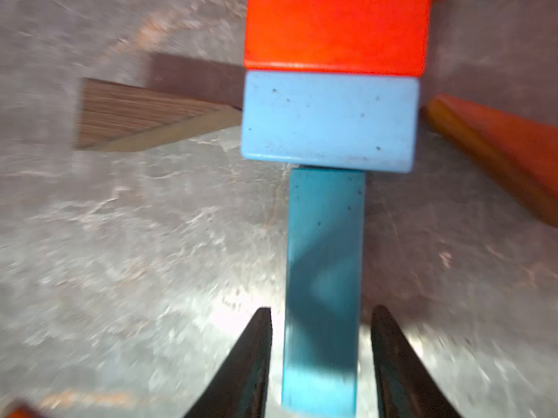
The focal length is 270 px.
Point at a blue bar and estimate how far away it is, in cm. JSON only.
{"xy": [326, 191], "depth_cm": 10.3}
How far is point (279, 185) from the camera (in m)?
0.122
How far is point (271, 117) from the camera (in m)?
0.092
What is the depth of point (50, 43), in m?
0.137
